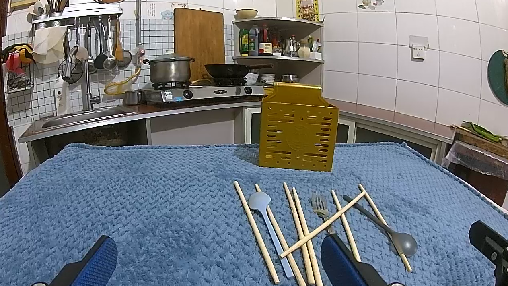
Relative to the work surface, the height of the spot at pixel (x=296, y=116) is 10.3 cm.
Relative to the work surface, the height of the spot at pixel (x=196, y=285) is 0.0 cm.
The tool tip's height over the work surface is 10.4 cm.
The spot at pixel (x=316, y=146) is 4.7 cm above the work surface.
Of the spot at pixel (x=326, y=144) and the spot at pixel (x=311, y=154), the spot at pixel (x=326, y=144) is higher.
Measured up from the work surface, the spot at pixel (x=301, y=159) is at 1.8 cm.
